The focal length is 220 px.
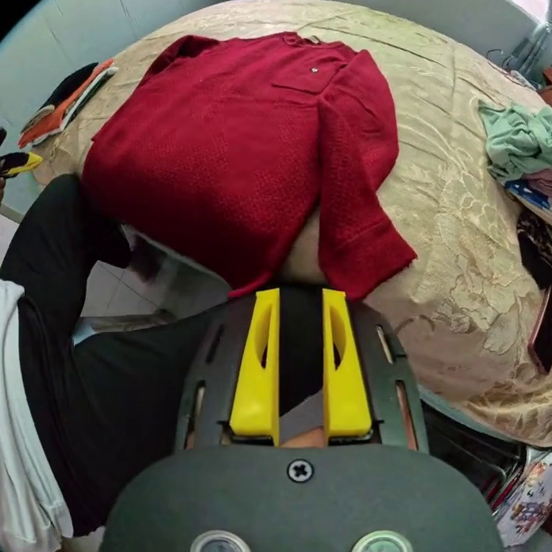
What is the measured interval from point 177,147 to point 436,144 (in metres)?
0.464

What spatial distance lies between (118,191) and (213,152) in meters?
0.209

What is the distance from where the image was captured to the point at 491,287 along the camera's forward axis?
0.227m

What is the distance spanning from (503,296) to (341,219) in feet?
0.916

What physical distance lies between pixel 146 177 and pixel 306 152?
0.264 metres

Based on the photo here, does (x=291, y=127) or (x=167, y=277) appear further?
(x=167, y=277)

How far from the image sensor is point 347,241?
235mm

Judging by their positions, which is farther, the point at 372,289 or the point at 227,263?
the point at 227,263

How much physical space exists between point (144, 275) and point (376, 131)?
2.975ft

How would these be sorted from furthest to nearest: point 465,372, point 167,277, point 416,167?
point 167,277
point 416,167
point 465,372

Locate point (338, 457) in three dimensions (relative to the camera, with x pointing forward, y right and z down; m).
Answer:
(0.041, 0.014, 0.044)

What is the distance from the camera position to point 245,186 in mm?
294

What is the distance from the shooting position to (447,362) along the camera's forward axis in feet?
0.793

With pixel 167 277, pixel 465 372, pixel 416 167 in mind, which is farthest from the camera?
pixel 167 277

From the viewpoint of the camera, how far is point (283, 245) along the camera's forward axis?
0.276m

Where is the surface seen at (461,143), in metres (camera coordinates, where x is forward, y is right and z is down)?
(0.317, 0.374, -0.299)

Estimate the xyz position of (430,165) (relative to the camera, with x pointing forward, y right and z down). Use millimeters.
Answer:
(298, 254, -199)

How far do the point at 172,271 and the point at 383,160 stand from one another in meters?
0.859

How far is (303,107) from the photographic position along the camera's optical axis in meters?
0.341

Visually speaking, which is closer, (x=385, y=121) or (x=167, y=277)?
(x=385, y=121)

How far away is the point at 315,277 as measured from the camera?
0.277 m

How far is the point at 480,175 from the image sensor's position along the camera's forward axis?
29.1cm

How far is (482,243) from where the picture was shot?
249mm
